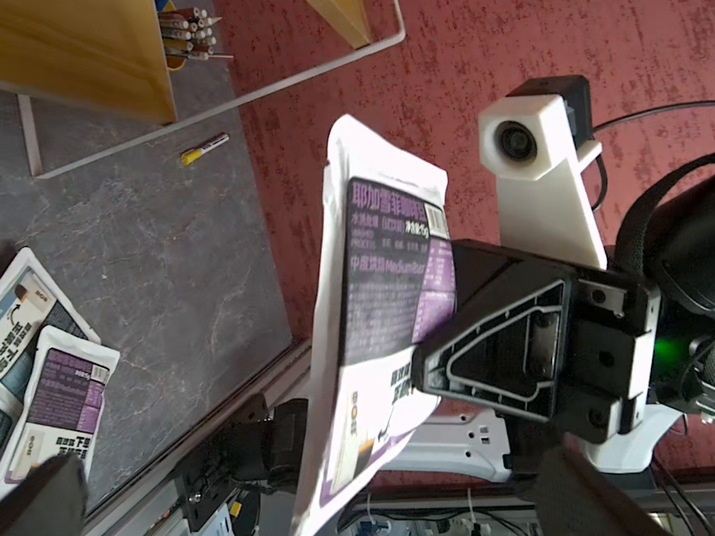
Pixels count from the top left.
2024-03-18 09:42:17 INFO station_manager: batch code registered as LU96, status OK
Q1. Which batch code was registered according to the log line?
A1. LU96

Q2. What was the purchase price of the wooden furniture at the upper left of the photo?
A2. The photo cannot tell.

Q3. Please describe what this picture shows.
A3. A robotic gripper holds up a white and purple pouch with Chinese text, beside a grey marbled surface with similar pouches and a yellow marker on it, above a reddish floor.

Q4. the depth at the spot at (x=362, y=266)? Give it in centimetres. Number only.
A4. 15.0

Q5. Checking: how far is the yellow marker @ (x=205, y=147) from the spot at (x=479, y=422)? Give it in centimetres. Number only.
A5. 49.5

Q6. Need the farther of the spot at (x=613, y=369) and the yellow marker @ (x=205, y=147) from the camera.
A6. yellow marker @ (x=205, y=147)

